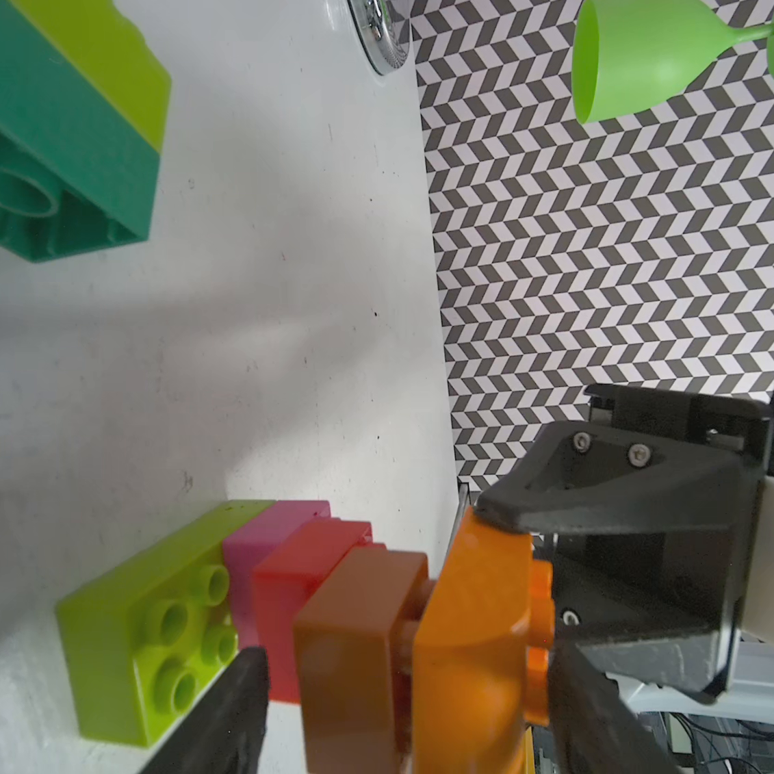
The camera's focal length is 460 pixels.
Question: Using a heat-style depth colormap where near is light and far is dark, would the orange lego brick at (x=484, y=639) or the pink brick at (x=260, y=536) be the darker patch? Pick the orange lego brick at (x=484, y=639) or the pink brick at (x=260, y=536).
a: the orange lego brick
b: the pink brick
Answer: b

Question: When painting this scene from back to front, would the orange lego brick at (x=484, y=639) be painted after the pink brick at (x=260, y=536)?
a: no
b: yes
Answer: b

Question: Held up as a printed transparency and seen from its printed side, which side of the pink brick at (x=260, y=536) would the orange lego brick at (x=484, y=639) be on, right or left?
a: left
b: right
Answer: b

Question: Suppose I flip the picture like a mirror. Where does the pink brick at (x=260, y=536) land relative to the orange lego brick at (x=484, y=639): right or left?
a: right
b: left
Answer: a

